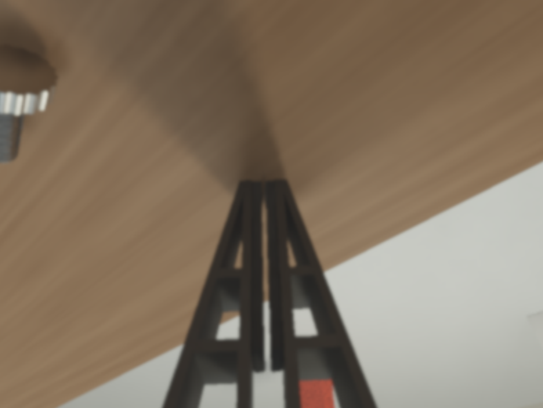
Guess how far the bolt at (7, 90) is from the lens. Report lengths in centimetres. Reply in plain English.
The range from the camera to the bolt at (7, 90) is 6 cm.

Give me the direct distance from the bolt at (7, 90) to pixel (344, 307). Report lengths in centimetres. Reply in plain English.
The distance of the bolt at (7, 90) from pixel (344, 307) is about 223 cm.

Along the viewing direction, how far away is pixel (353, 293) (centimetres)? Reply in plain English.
Seen from the camera, pixel (353, 293) lies at a depth of 205 cm.

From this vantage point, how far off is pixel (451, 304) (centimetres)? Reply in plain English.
Looking through the camera, pixel (451, 304) is about 216 cm away.

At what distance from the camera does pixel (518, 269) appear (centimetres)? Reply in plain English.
Along the camera's viewing axis, pixel (518, 269) is 189 cm out.

